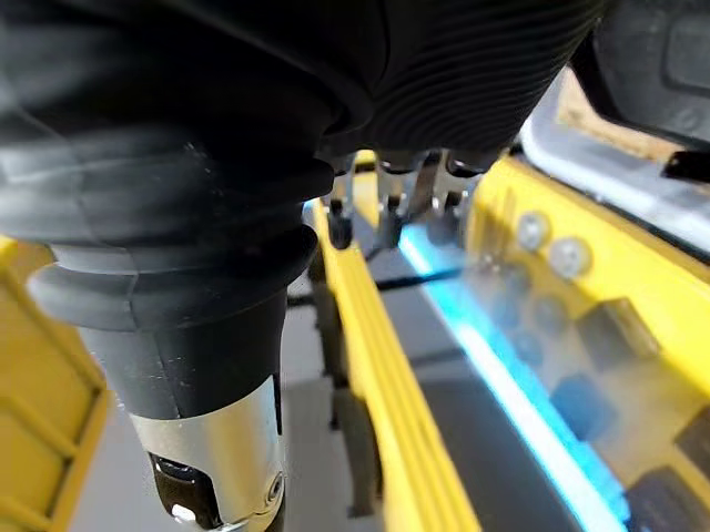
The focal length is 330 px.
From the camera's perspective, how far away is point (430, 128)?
81 mm

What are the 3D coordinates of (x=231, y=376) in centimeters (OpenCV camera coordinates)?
(-2.2, 1.8, 6.4)

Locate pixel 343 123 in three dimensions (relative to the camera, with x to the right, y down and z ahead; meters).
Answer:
(0.000, -0.030, 0.064)

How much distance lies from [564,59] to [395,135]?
37 mm

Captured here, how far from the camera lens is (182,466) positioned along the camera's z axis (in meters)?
0.066

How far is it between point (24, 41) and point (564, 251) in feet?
2.607

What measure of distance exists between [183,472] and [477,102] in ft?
0.322

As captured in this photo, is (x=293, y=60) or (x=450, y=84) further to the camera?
(x=450, y=84)

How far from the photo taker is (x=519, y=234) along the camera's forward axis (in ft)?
2.599

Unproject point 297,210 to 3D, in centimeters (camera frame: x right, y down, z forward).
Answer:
(-0.9, -1.3, 6.4)

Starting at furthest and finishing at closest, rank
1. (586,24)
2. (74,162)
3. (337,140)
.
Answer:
(337,140), (586,24), (74,162)

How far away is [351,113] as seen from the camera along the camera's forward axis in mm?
61

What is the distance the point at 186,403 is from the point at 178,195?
39 mm

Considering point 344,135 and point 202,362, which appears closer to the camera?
point 202,362

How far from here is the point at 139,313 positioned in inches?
1.94

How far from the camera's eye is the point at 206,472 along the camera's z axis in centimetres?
6.8

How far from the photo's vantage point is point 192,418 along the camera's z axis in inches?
2.51

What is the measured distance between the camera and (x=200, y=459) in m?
0.067

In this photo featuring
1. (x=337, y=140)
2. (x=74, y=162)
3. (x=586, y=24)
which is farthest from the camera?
(x=337, y=140)

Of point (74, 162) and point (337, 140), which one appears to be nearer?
point (74, 162)

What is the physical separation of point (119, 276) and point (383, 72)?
0.183ft

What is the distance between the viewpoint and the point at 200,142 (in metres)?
0.044
